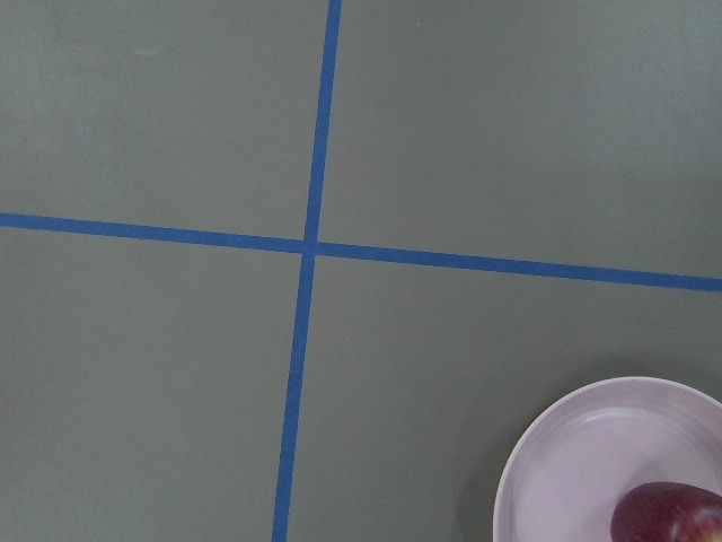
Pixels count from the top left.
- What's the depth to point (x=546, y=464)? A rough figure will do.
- 36cm
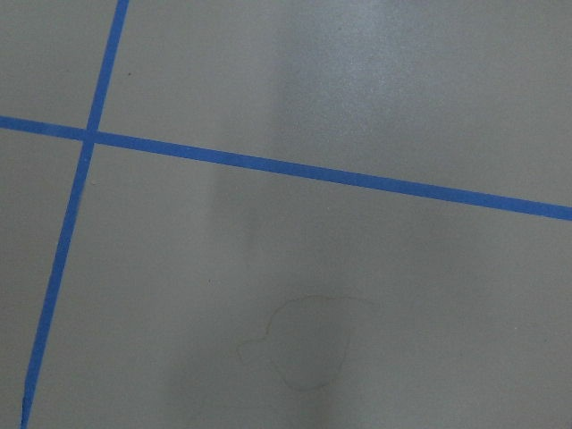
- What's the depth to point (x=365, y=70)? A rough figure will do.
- 33cm
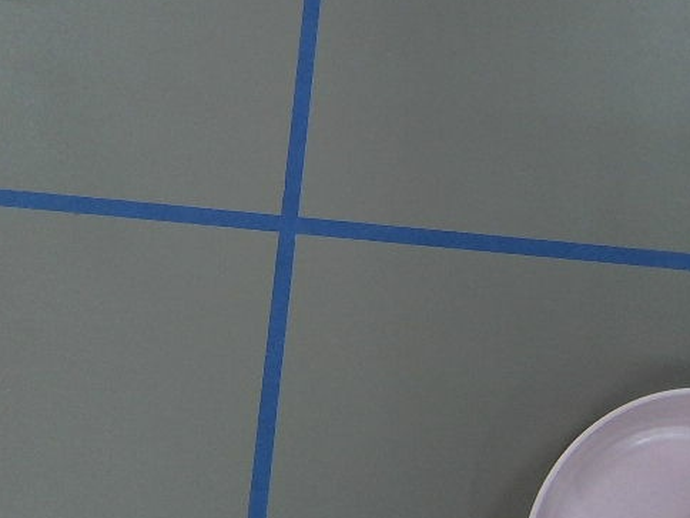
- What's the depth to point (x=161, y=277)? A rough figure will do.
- 38cm
